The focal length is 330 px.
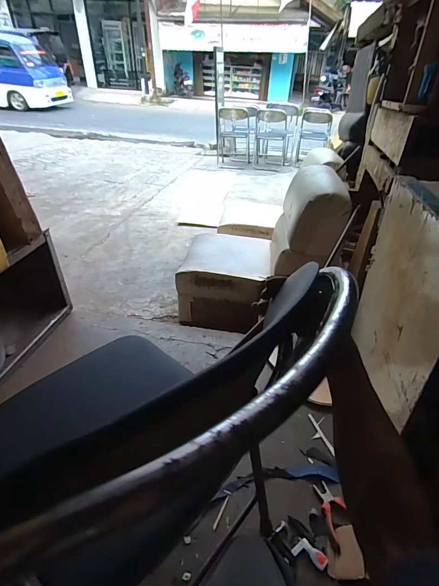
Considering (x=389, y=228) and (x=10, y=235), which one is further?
(x=10, y=235)

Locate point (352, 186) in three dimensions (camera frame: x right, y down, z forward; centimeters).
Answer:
(70.7, -56.1, 175.3)

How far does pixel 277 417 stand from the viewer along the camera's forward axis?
0.605ft

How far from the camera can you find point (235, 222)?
2.036 m

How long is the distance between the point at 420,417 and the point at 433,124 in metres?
0.955

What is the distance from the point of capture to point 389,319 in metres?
0.832

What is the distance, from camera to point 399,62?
3.880 feet

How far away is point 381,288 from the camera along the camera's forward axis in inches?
36.67

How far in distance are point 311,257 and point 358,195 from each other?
1.759 ft

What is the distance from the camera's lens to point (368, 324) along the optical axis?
101.9 centimetres

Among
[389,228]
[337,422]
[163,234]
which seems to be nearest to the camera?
[337,422]

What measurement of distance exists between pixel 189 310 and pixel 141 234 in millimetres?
1138

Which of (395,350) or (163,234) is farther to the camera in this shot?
(163,234)

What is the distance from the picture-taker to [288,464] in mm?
940

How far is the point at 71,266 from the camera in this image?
207.7 cm

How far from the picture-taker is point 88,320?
1450mm

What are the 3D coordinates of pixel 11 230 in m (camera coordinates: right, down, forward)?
(-0.660, -0.197, 1.093)

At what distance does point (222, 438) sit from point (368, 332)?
974 millimetres

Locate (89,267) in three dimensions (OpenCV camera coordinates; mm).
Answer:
(-792, -153, 2079)

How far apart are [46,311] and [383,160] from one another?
1.440 meters

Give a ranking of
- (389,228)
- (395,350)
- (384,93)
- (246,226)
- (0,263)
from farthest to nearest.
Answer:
(246,226) > (384,93) > (0,263) > (389,228) > (395,350)

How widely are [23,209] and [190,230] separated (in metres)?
1.547

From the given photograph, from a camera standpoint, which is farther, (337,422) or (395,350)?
(395,350)
